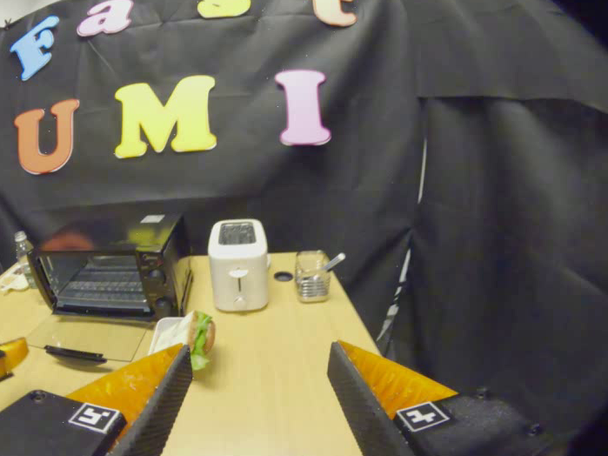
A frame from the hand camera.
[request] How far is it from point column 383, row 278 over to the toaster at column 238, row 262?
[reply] 78.5 cm.
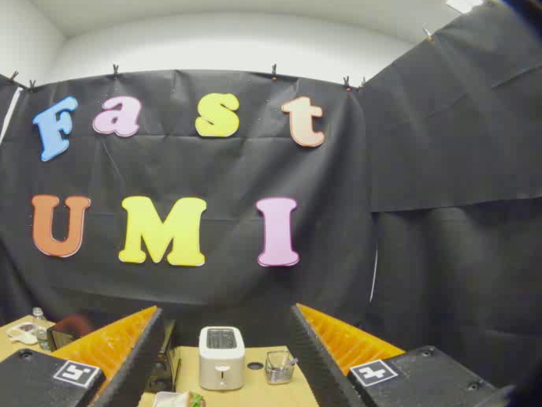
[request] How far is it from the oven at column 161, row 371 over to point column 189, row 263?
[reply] 54.4 cm.
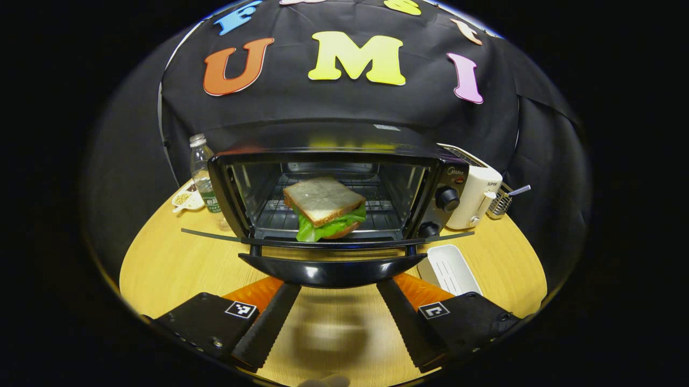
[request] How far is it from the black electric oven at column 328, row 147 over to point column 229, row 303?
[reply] 17.4 cm.
